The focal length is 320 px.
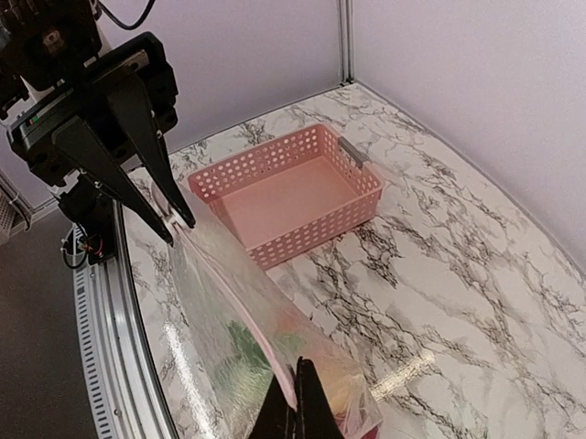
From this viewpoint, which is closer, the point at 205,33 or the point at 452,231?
the point at 452,231

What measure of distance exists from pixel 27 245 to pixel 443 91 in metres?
1.065

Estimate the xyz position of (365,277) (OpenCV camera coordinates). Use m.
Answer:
(0.124, 0.094, 0.471)

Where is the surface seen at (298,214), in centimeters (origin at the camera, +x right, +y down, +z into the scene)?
(2.3, -0.4, 56.2)

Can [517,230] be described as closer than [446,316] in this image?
No

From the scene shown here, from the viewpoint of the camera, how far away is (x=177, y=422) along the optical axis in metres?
0.361

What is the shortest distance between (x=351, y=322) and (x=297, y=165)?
340 millimetres

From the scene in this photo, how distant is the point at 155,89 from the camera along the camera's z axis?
0.169 meters

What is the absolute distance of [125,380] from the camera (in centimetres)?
40.4

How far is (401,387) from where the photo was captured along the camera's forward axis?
359 millimetres

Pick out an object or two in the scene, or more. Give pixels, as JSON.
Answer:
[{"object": "bag", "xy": [221, 312]}]

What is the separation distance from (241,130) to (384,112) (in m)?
0.360

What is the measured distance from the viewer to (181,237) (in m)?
0.145

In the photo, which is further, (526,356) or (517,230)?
(517,230)

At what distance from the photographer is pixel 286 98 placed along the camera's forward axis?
0.865 meters

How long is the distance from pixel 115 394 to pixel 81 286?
23.7cm

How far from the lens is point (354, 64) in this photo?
2.791ft

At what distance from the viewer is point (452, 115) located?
1.994ft
